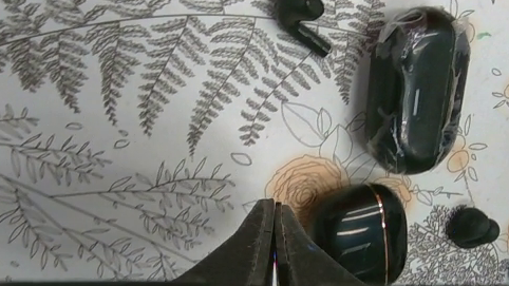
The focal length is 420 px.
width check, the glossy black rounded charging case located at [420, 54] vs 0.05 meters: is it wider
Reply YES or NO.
NO
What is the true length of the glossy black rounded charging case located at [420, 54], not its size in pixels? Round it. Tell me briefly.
Roughly 0.06 meters.
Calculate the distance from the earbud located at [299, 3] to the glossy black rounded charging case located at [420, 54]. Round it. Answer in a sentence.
It comes to 0.05 meters.
